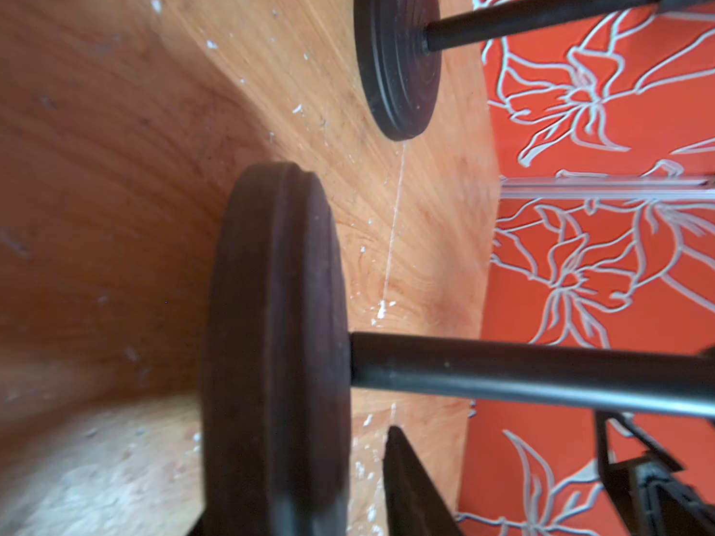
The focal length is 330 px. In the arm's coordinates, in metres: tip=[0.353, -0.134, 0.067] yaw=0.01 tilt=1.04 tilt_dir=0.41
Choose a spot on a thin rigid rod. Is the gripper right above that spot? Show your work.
Thin rigid rod: pixel (552, 14)
Spot straight below the gripper: (213, 393)
Error right in the image ≈ 0.149 m
Error up in the image ≈ 0.162 m
Image right, in the arm's axes = (cos(yaw), sin(yaw)) = (cos(0.01), sin(0.01)) = (1.000, 0.010)
Image up, in the arm's axes = (-sin(yaw), cos(yaw)) = (-0.010, 1.000)
Move = error right × image right + error up × image up = 0.149 × (1.000, 0.010) + 0.162 × (-0.010, 1.000) = (0.147, 0.163) m
Goal = tip + move = (0.353, -0.134) + (0.147, 0.163) = (0.500, 0.029) m
Length of the move = √(0.147² + 0.163²) = 0.219 m
Lined up (within 0.02 m)? 0.219 ≥ 0.02, so no
